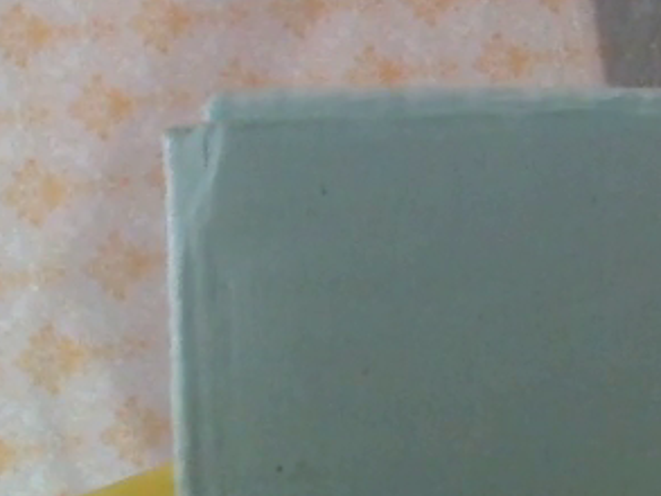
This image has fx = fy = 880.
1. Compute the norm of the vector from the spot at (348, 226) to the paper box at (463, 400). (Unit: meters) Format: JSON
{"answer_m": 0.014}
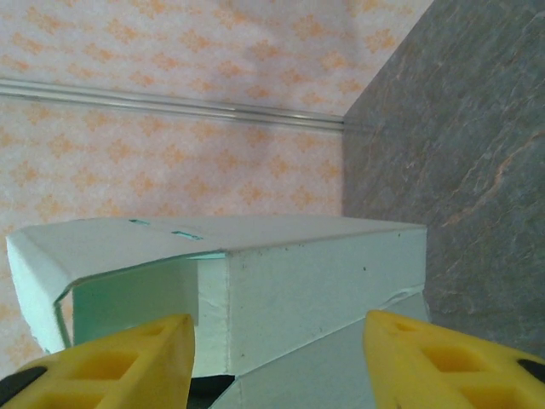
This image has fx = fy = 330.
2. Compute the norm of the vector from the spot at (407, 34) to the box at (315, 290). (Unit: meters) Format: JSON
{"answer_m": 0.536}
